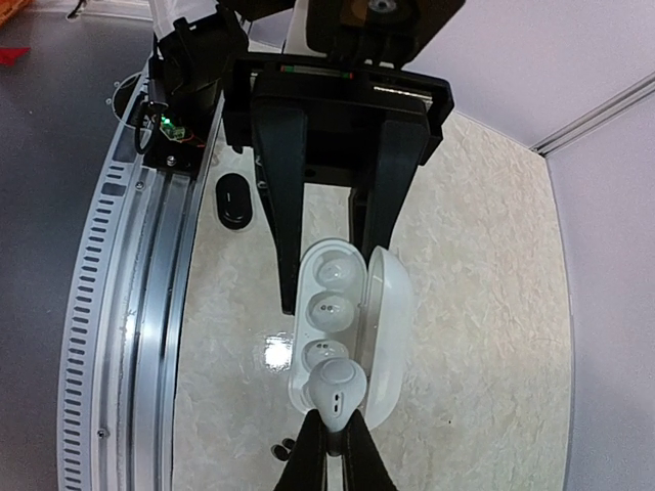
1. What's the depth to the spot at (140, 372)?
30.6 centimeters
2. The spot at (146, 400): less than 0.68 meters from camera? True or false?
true
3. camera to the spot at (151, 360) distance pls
31.5 centimeters
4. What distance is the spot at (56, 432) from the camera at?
24.8 centimeters
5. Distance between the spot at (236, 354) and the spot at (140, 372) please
10.6 centimeters
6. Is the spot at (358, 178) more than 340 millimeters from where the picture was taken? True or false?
false
